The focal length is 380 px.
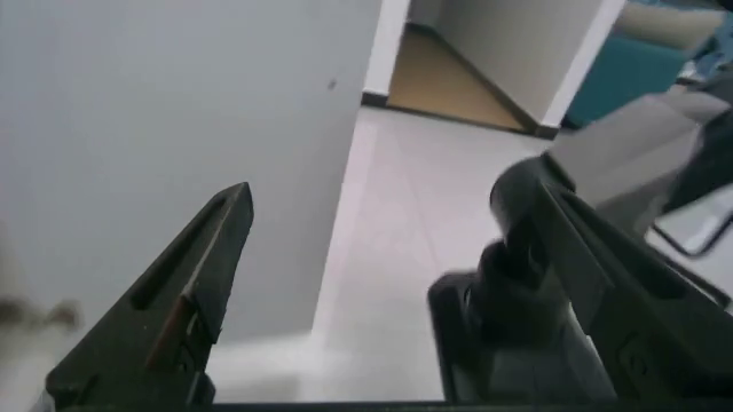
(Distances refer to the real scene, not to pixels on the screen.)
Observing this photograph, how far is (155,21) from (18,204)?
0.792 feet

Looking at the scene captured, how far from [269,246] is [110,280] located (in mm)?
195

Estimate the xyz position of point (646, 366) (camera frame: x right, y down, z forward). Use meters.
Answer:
(0.057, 0.031, 0.074)

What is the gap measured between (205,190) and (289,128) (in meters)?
0.115

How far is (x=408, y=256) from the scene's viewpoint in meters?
1.036

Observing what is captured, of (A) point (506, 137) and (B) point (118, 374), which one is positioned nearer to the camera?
(B) point (118, 374)

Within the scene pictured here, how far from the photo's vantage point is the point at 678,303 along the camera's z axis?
7.5 cm

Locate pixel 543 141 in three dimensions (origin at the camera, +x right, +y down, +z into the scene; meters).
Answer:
(0.994, -0.383, 2.041)

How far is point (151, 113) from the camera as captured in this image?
0.349 metres

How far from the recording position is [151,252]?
0.443m

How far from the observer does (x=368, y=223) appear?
1.110 metres

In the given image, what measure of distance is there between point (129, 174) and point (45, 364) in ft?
1.161

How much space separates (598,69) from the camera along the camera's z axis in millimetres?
1901

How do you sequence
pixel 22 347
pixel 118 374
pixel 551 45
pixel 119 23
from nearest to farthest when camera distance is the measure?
pixel 118 374
pixel 119 23
pixel 22 347
pixel 551 45

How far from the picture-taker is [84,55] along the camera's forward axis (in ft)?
1.019

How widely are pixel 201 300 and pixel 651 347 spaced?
0.094 meters

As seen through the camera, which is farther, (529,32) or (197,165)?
(529,32)

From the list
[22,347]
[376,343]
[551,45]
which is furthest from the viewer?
[551,45]

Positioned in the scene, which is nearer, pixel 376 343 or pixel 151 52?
pixel 151 52

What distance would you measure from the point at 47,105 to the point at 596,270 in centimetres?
42.3

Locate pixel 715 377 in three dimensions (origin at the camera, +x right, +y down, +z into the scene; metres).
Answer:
(0.059, 0.028, 0.062)

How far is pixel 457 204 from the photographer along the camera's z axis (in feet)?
4.386

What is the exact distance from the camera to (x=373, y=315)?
0.840 meters
